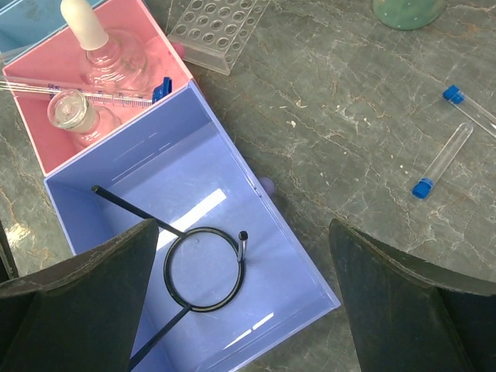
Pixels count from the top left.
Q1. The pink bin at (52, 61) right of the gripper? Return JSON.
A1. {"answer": false}

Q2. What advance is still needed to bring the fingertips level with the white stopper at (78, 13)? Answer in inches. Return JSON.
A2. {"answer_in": 8.5}

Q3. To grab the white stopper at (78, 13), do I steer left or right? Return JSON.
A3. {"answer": "left"}

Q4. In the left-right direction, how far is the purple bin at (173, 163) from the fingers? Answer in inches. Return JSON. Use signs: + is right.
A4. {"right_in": -3.1}

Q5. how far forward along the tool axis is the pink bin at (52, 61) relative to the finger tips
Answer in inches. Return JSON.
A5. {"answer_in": 9.9}

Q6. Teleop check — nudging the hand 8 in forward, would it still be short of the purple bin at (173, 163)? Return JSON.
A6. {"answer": false}

